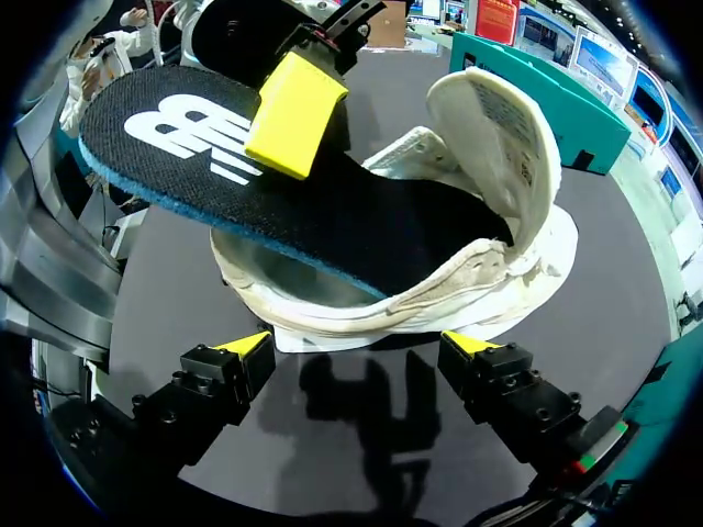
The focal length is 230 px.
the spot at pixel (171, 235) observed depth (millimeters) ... 237
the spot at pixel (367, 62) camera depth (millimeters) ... 517
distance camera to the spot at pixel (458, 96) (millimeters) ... 72
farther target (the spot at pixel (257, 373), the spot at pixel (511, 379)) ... spot at pixel (257, 373)
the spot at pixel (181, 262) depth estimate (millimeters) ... 215
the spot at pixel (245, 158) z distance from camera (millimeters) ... 56
